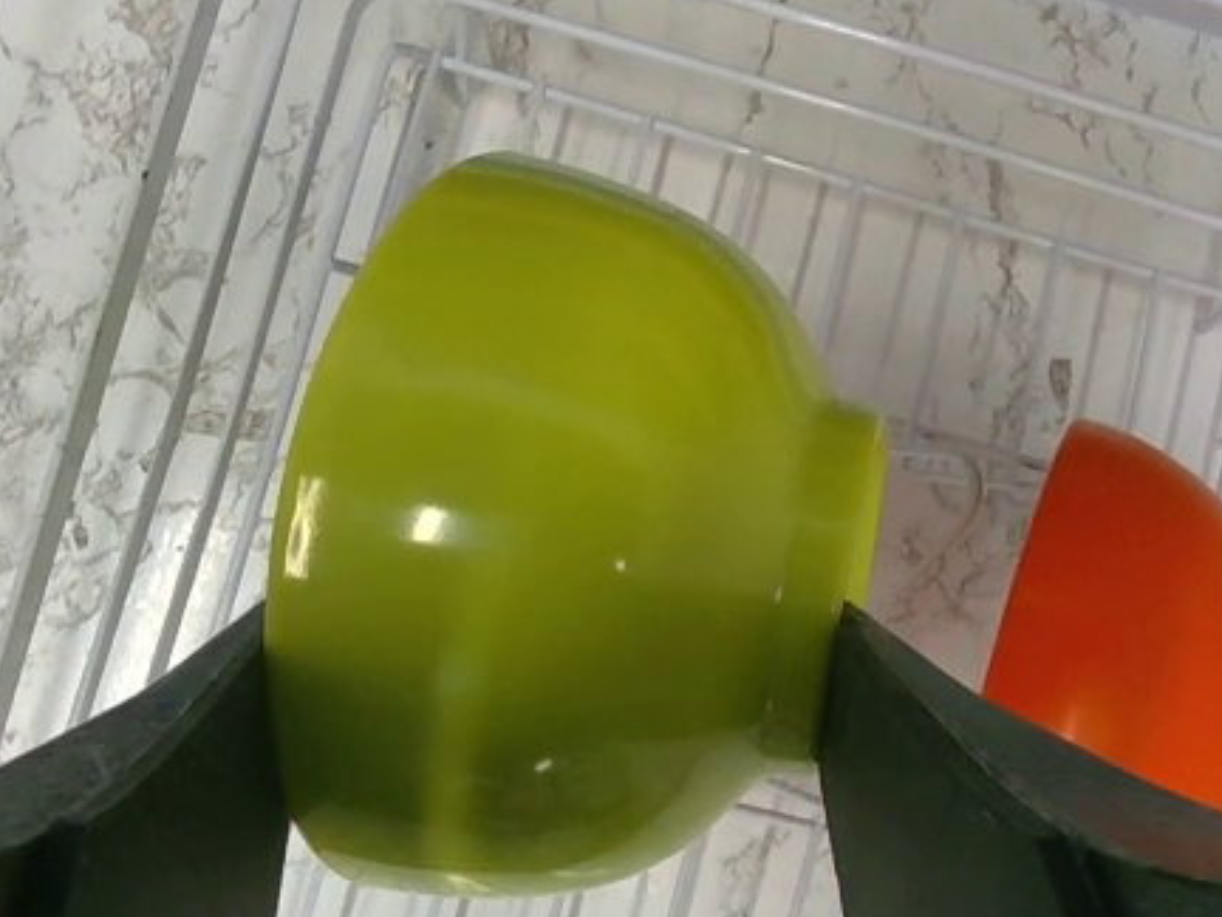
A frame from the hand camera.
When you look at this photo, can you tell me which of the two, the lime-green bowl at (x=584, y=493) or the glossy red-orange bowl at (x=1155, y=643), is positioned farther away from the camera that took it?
Of the lime-green bowl at (x=584, y=493) and the glossy red-orange bowl at (x=1155, y=643), the more remote from the camera is the glossy red-orange bowl.
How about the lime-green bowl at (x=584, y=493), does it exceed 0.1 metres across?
No
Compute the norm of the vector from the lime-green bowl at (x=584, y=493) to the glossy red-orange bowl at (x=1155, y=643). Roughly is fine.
The distance from the lime-green bowl at (x=584, y=493) to the glossy red-orange bowl at (x=1155, y=643) is 13 centimetres.
